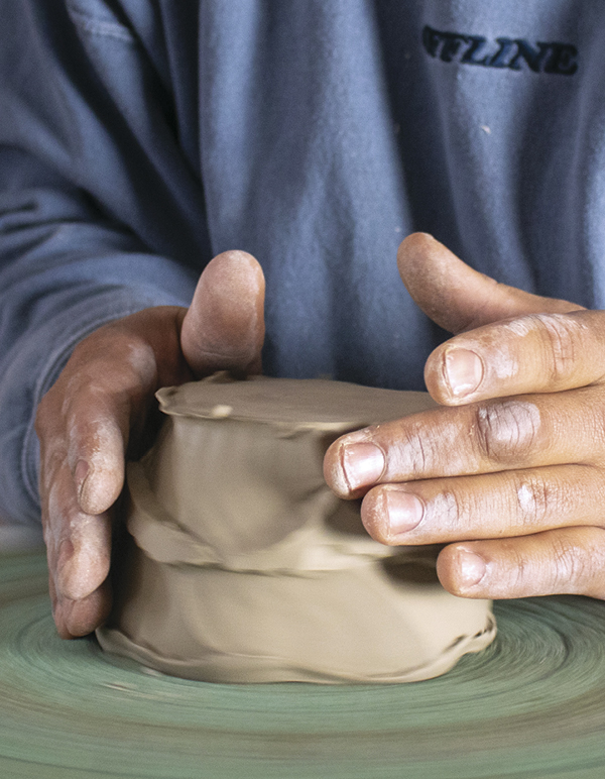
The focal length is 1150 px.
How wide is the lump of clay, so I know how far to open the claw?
To fit around the lump of clay, the fingers should spread 0.100 metres.
